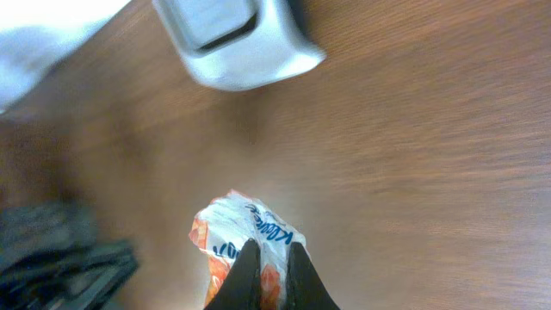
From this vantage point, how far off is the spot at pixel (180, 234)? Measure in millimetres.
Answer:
378 millimetres
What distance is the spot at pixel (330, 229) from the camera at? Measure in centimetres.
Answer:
24.7 centimetres
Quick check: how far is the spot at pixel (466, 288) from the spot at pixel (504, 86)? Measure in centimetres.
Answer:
13.8 centimetres
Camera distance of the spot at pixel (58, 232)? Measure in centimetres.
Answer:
49.4 centimetres
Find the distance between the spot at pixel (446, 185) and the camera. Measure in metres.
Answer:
0.189 metres
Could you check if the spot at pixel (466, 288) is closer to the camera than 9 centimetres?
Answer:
nope
